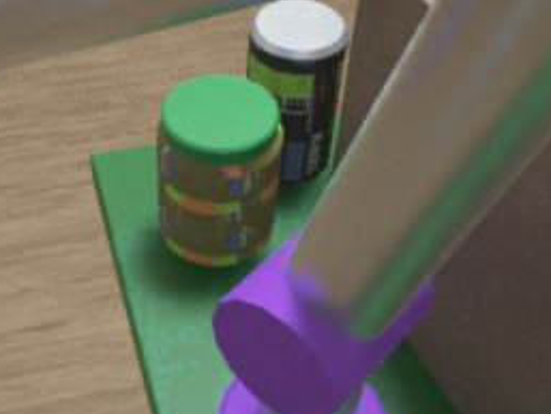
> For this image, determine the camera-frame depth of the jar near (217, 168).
56.4 cm
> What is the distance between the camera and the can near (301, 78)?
61.3 cm
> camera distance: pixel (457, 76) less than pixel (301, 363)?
yes
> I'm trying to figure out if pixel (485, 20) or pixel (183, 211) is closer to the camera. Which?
pixel (485, 20)
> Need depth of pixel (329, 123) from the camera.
65.8 cm
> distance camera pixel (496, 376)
51.7 cm
